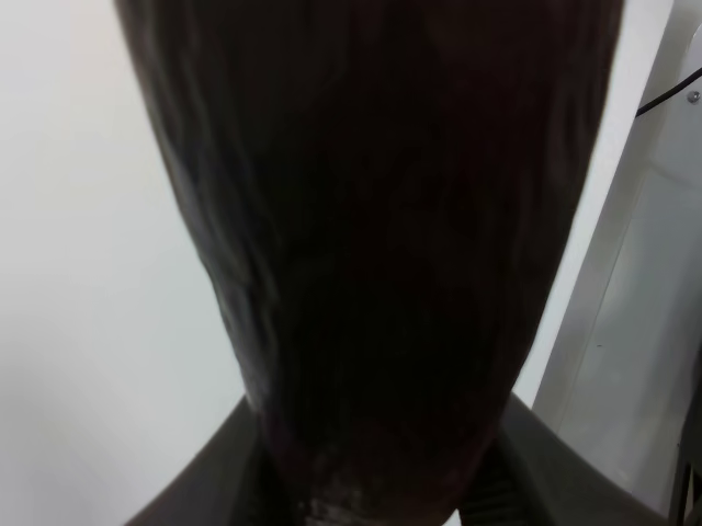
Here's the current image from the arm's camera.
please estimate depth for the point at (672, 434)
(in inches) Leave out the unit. 21.0
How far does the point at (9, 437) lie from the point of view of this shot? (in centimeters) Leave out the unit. 29.2
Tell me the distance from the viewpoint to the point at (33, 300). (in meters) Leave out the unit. 0.290
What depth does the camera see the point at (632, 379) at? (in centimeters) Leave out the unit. 52.6
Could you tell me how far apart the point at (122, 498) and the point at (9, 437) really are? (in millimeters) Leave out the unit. 55
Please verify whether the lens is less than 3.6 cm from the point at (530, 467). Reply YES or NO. NO
